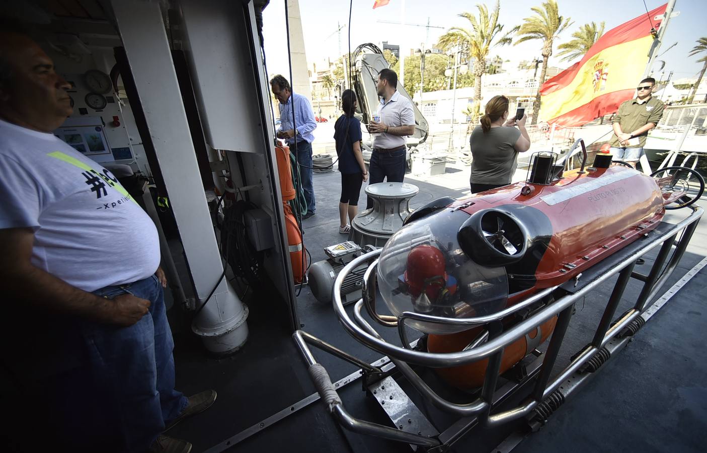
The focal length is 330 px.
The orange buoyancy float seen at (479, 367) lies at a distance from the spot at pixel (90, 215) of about 1.70 metres.
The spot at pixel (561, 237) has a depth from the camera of 1.40 metres.
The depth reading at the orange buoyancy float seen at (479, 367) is 1.52 metres.
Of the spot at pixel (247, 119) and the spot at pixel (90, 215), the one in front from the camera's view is the spot at pixel (90, 215).
